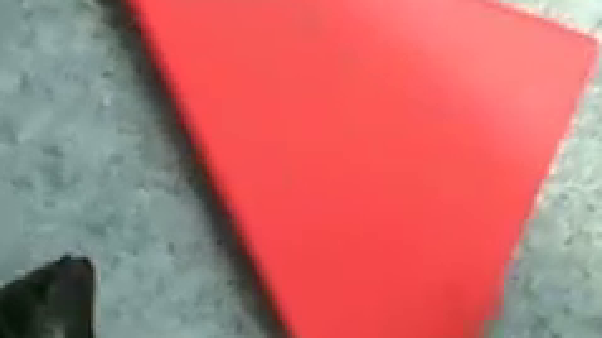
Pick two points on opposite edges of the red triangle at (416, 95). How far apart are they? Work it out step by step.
True size ≈ 4.6 cm
Edges: (221, 192), (560, 25)
Apparent size = √((560 − 221)² + (192 − 25)²) = 378 px
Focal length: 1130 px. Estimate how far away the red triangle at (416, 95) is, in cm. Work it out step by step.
Depth = focal length × true size / apparent size = 1130 × 4.6 / 378 = 13.8 cm
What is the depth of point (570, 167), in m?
0.15
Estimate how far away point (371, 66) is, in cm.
13.7
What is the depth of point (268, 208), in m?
0.14
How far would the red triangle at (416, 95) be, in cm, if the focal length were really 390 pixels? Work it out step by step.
Depth = focal length × true size / apparent size = 390 × 4.6 / 378 = 4.7 cm
